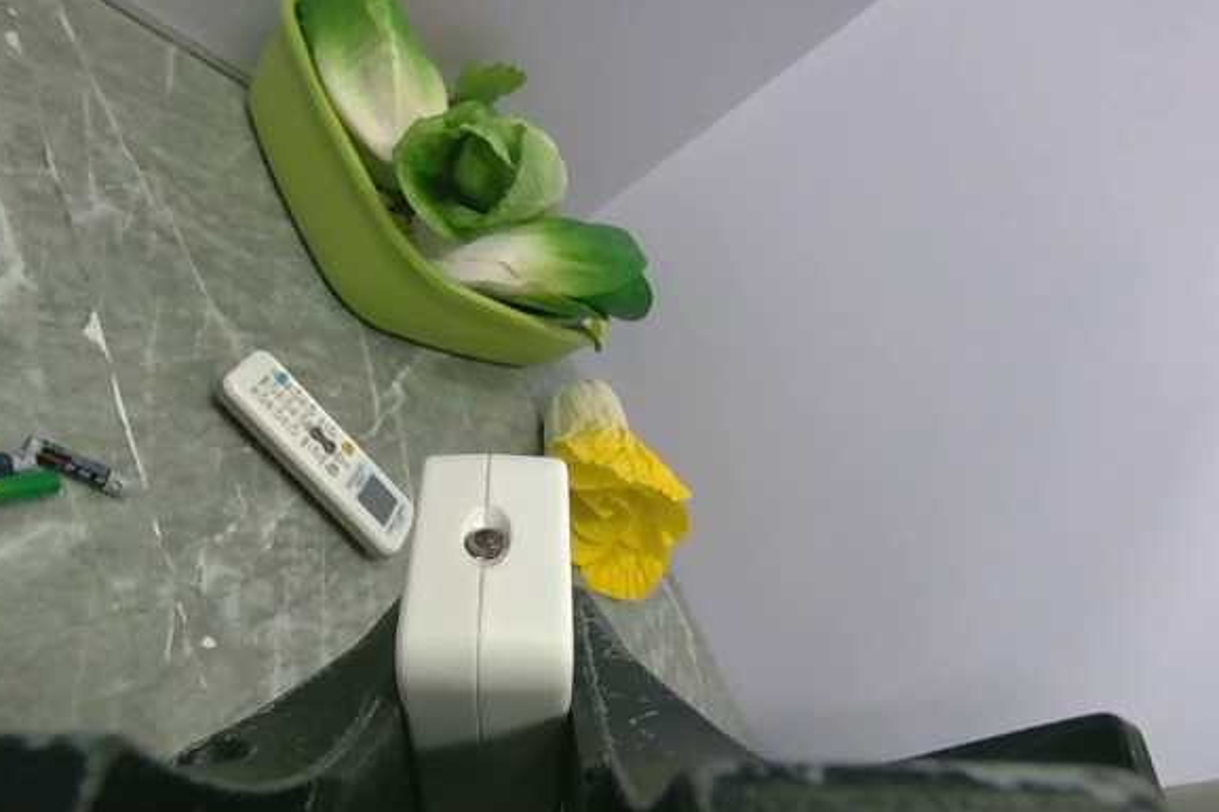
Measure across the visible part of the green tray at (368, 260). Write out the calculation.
Actual span ≈ 29.7 cm
Edge pixels: (255, 71), (503, 364)
Apparent span = √((503 - 255)² + (364 - 71)²) = 384 px
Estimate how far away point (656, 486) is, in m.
0.637
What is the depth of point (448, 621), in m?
0.088
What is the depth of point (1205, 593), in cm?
68.9
